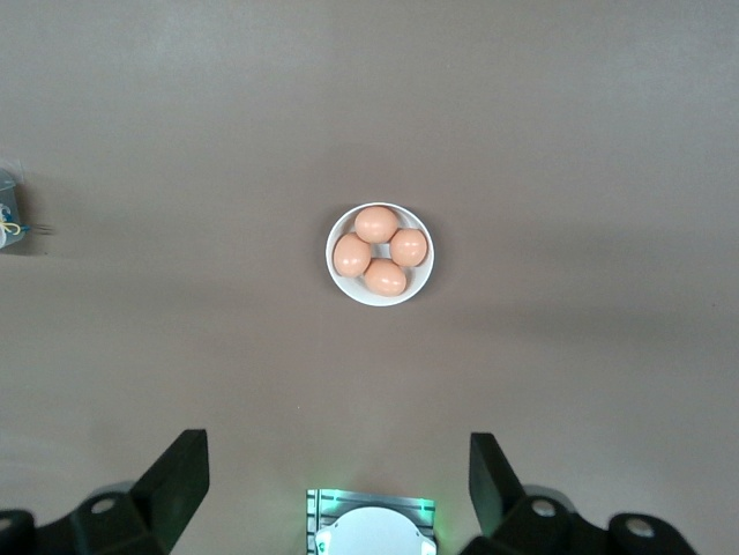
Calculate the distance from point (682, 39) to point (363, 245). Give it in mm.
383 millimeters
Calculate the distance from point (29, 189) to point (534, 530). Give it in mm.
670 millimeters
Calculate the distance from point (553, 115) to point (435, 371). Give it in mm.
339 millimeters
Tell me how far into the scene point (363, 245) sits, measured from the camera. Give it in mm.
497 millimeters
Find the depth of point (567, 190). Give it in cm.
50.0 centimeters
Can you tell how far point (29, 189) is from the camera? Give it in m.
0.552 meters
